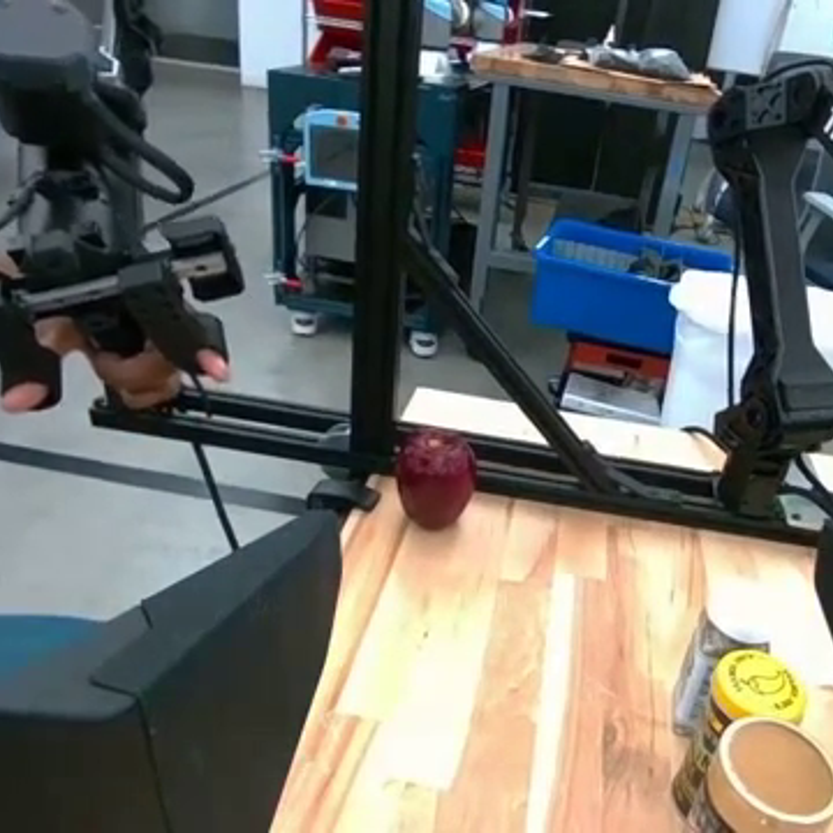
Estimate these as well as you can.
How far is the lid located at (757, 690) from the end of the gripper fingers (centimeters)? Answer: 34 centimeters
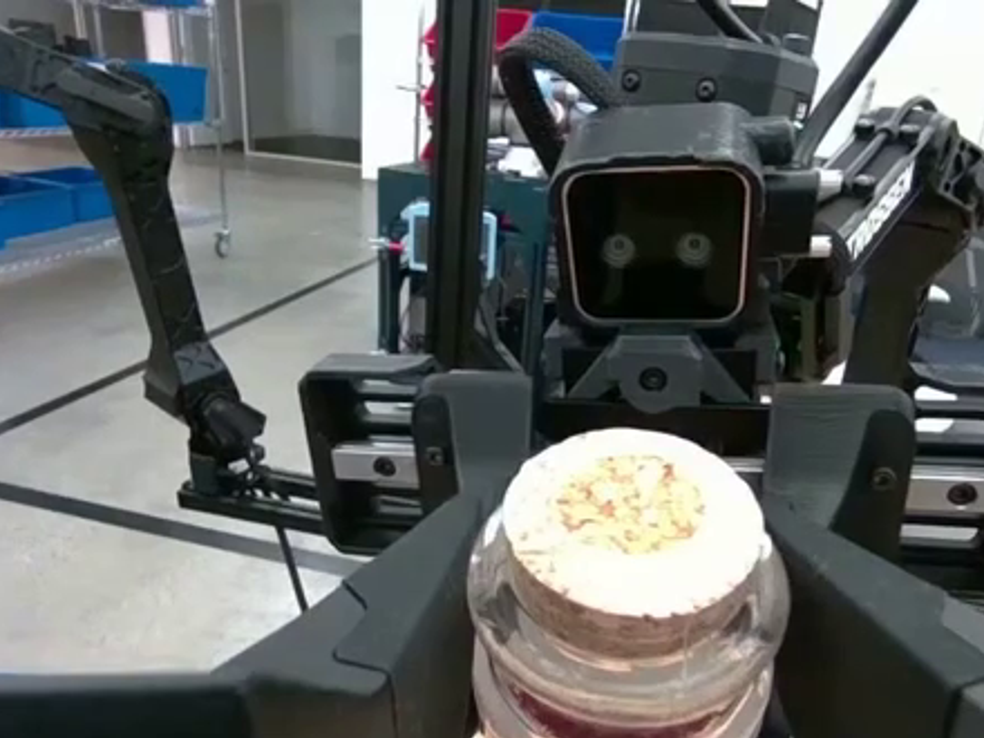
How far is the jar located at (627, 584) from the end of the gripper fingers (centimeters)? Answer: 3 centimeters
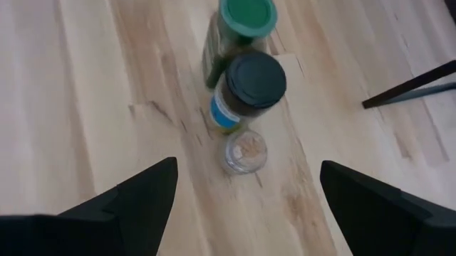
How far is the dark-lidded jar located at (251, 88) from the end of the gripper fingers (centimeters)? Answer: 7 centimeters
